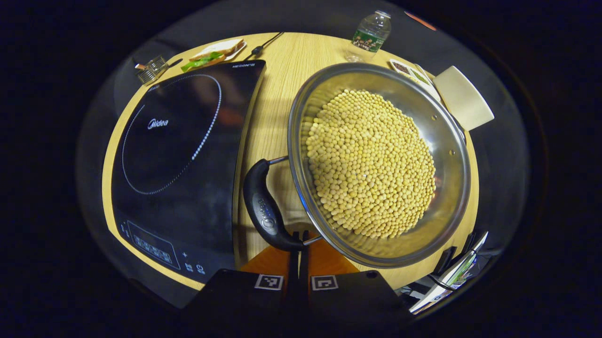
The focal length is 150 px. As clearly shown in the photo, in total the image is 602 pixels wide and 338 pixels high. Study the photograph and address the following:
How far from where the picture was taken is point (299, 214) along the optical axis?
0.500 feet

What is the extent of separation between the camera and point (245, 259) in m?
0.13

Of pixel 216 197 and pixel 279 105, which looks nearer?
pixel 216 197

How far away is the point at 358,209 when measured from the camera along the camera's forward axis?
14.4cm

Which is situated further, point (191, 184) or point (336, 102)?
point (336, 102)

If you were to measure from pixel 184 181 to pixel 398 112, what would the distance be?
0.29 m

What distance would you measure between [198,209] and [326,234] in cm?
11.2

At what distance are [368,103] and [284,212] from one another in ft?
0.62

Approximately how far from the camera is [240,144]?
4.99 inches

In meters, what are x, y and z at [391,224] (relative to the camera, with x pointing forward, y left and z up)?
(0.144, -0.108, -0.071)

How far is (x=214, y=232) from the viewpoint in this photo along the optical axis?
0.356 ft

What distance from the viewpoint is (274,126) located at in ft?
0.54

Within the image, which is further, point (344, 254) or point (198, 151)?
point (198, 151)

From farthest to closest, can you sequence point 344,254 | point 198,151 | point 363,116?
point 363,116 → point 198,151 → point 344,254

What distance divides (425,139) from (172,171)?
33.6 centimetres

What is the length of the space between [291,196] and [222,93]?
6.10 inches

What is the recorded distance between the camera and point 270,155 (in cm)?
15.7

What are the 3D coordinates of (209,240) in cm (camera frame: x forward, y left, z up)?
(10.6, 8.2, -7.2)

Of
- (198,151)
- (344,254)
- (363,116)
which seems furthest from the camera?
(363,116)

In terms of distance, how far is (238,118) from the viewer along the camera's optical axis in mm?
130

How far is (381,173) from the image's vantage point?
15.4cm

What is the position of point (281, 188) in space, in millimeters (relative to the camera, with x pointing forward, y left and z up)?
(156, 20, -20)

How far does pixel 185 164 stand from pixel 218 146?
0.04m
